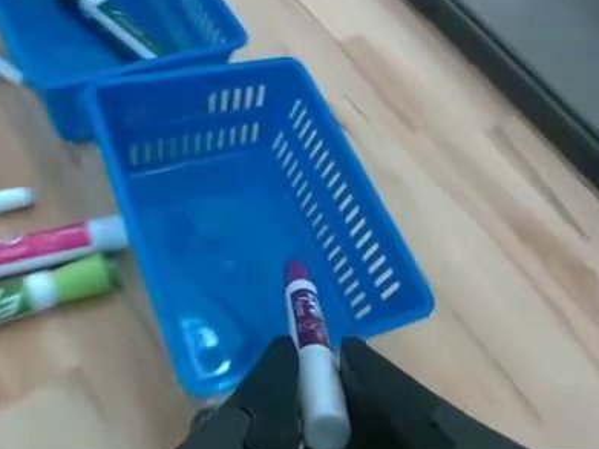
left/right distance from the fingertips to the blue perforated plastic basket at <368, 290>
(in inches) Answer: Right: 1.5 in
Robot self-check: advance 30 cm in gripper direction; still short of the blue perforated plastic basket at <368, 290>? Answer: No
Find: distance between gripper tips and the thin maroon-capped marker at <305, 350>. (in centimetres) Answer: Around 0.9 cm
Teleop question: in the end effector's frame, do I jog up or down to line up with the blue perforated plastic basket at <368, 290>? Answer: Down
